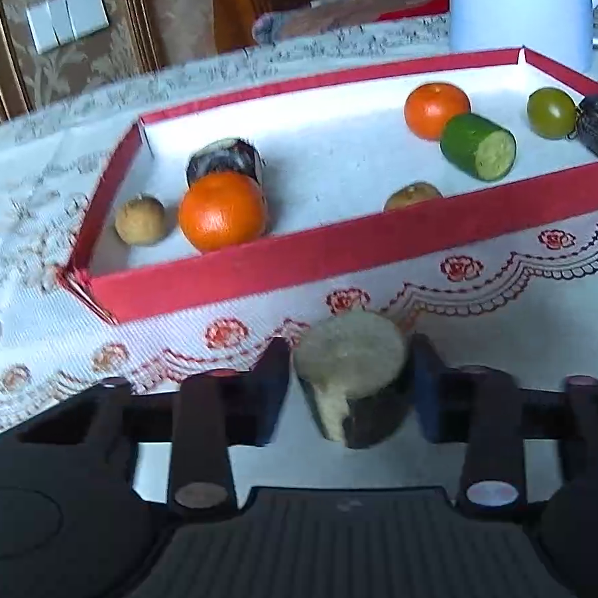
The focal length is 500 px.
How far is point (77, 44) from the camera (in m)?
0.841
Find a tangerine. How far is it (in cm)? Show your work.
Pixel: (221, 209)
Endpoints: (178, 220), (264, 198)
Span in pixels = sqrt((264 - 178)^2 + (220 - 198)^2) = 89 px
Physical span ≈ 4.2 cm
Distance from the camera = focal length * physical span / span in pixels = 500 * 4.2 / 89 = 23.6 cm
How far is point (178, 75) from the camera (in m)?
0.564
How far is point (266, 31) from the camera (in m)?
1.125
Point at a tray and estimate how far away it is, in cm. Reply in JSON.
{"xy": [336, 146], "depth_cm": 32.6}
